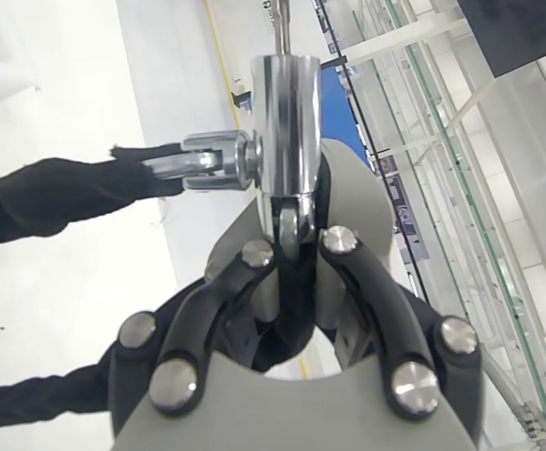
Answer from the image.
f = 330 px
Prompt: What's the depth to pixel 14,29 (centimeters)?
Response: 32.6 centimeters

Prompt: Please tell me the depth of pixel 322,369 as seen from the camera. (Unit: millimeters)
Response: 3126 millimeters

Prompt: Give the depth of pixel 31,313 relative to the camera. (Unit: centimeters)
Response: 31.5 centimeters

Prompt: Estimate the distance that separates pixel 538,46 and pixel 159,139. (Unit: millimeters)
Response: 3242 millimeters

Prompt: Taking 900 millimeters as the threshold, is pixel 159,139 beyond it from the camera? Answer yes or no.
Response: yes

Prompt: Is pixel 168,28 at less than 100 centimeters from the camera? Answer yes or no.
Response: no

